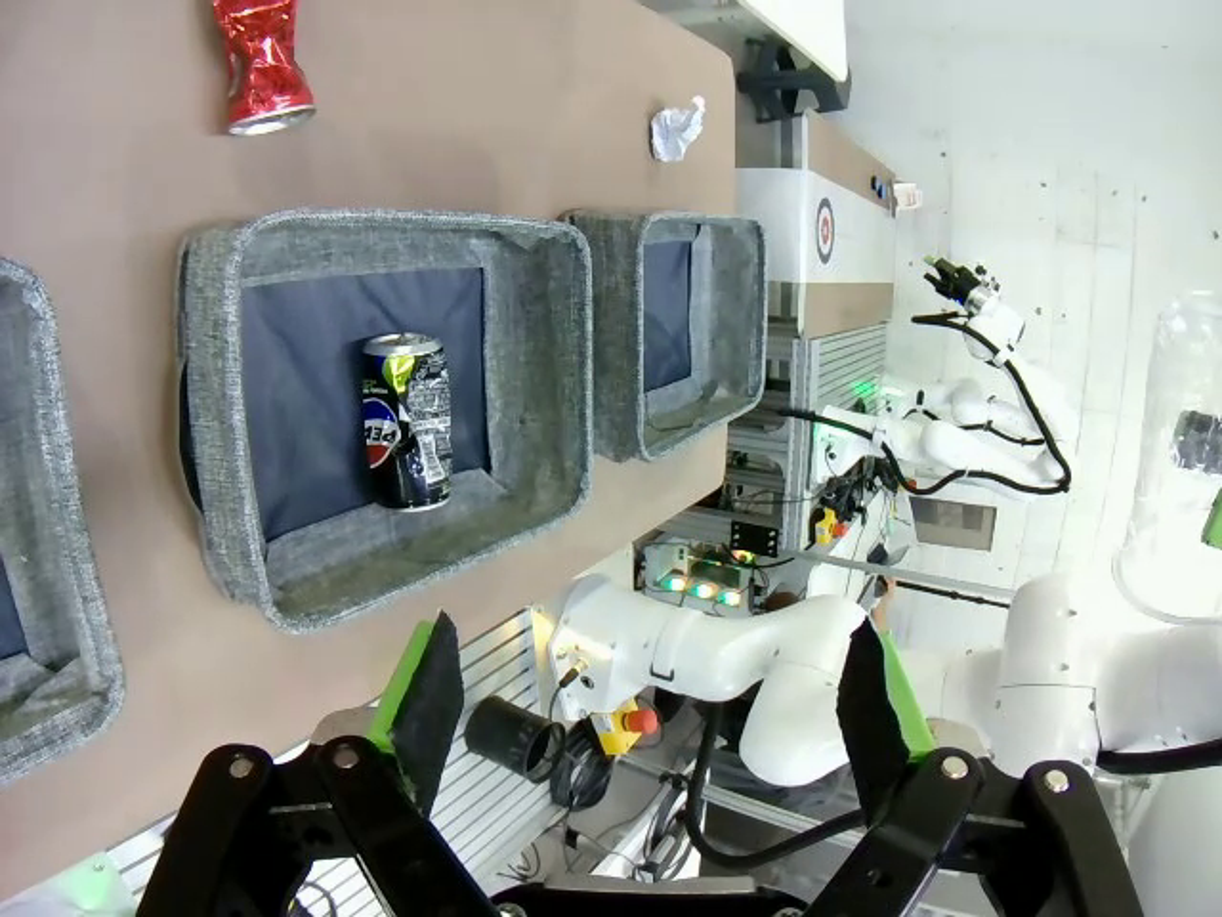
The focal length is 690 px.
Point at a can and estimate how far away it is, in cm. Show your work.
Position in the image: (405, 421)
Opposite edges: (402, 335), (410, 511)
Apparent size = sqrt((410 - 402)^2 + (511 - 335)^2) = 176 px
Real size: about 11.4 cm
Distance from the camera = focal length * real size / apparent size = 690 * 11.4 / 176 = 44.7 cm
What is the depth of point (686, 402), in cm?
81.0
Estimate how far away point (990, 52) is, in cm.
235.5
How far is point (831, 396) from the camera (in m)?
1.94
